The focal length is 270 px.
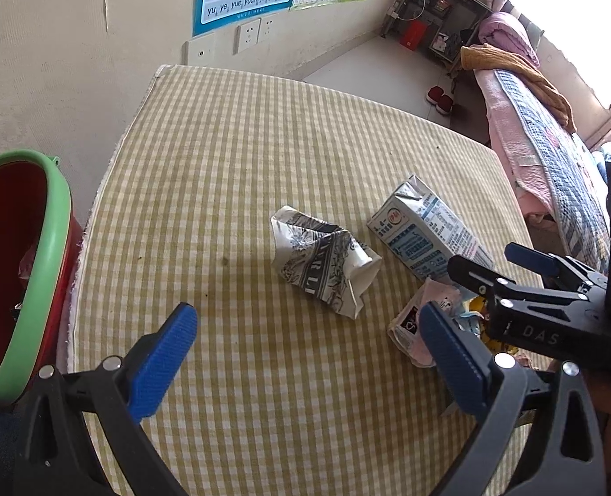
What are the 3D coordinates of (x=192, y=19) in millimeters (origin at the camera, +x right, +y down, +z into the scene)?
(-229, -446, 365)

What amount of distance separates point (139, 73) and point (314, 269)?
1.598 ft

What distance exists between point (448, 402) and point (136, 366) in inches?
9.36

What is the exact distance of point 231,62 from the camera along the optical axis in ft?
1.93

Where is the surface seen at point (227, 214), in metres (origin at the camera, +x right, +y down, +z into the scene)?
(-0.062, -0.026, 0.211)

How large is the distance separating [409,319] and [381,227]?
81 millimetres

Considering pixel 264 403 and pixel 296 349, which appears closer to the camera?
pixel 264 403

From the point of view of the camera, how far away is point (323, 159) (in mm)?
261

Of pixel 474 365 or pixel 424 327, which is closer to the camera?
pixel 474 365

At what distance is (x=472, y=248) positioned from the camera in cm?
19.5

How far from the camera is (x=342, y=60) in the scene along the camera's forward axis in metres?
1.25

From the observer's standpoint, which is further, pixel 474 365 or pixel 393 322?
pixel 393 322

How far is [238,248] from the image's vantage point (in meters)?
0.20

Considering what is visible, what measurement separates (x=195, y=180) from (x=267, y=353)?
148mm

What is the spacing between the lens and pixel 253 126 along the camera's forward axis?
257 millimetres

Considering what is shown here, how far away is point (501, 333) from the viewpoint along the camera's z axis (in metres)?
0.10

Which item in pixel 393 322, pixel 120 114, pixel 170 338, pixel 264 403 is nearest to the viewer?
pixel 170 338

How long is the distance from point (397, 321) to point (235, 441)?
15.2cm

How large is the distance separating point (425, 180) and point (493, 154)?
0.23 metres

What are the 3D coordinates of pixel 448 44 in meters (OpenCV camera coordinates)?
(1.178, -1.638, 1.537)

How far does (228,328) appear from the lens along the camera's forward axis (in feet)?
0.58

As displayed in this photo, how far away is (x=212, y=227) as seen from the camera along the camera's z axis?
0.20 metres

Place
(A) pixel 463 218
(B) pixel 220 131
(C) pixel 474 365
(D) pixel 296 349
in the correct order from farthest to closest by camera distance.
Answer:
(A) pixel 463 218, (B) pixel 220 131, (D) pixel 296 349, (C) pixel 474 365
